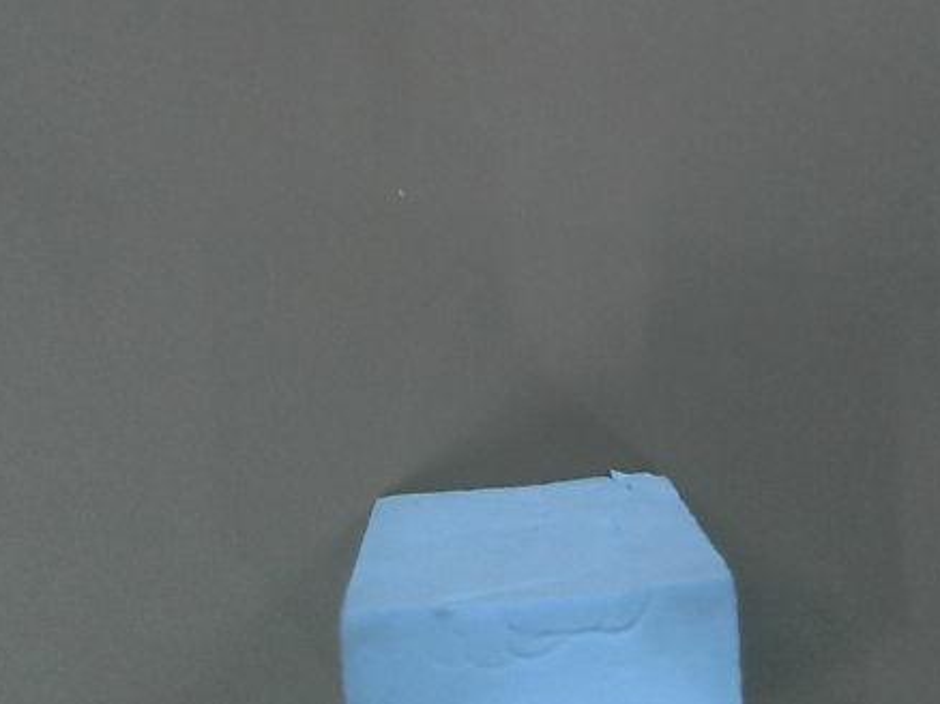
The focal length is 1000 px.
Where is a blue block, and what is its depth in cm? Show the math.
Position in the image: (574, 599)
Edge pixels: (346, 595), (732, 595)
Apparent size = 732 − 346 = 386 px
Real size ≈ 5.8 cm
Depth = focal length × real size ÷ apparent size = 1000 × 5.8 ÷ 386 = 15.0 cm
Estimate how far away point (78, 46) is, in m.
0.20
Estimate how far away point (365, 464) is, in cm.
20.6
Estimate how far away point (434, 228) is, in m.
0.21
